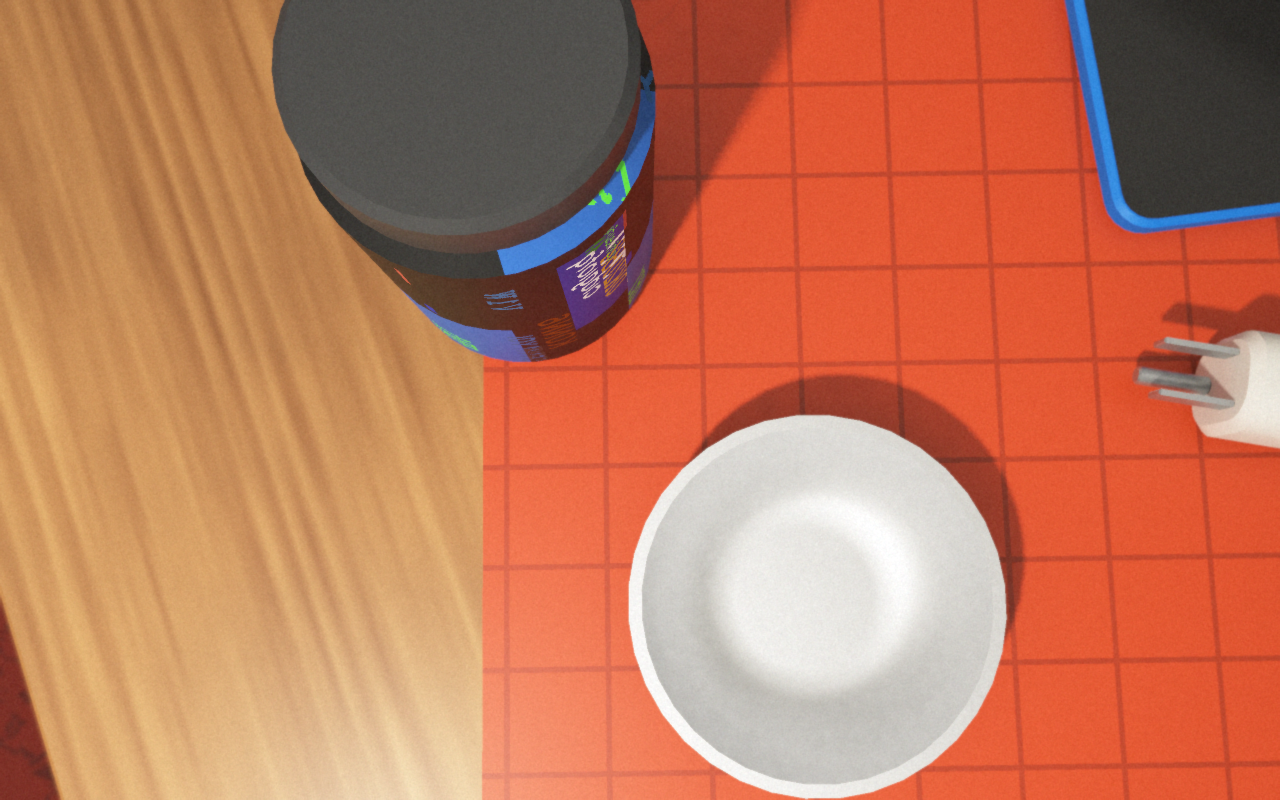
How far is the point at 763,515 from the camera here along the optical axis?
27.3 cm

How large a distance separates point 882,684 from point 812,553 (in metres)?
0.036

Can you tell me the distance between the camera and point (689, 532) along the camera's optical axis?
26.5cm

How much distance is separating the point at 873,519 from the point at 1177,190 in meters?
0.117

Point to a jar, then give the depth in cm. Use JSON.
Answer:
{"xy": [482, 156], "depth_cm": 17.2}

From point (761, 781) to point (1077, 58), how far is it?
0.205 meters

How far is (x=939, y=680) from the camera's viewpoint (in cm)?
25.7

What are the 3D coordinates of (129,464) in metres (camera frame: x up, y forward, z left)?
(-0.017, 0.281, 0.132)

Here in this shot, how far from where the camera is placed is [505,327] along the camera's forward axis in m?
0.233

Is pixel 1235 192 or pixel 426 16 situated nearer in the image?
pixel 426 16

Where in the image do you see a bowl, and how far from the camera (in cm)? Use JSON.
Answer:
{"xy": [817, 606], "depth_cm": 27.1}

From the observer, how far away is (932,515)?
262mm

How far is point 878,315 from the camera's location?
284 mm

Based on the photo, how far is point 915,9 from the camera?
29.6cm

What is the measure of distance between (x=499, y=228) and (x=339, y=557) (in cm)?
13.6

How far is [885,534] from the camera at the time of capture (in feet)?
0.890

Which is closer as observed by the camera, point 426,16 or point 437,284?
point 426,16

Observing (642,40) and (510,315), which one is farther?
(510,315)

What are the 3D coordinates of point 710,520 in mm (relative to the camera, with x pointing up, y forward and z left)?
(-30, 268, -17)
